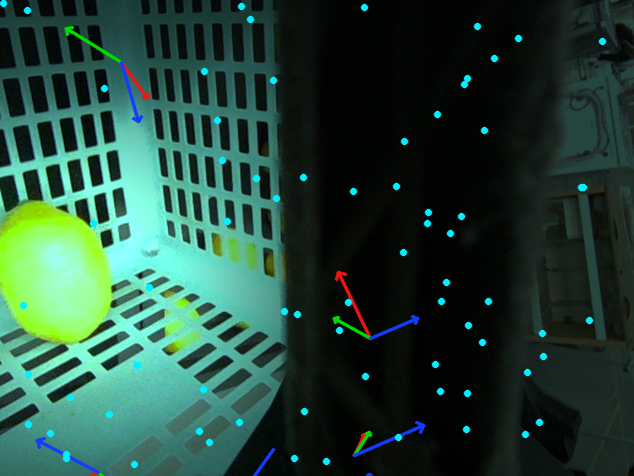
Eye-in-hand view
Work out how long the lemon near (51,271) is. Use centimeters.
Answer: 8.6 cm.
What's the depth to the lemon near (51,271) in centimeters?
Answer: 27.5 cm.
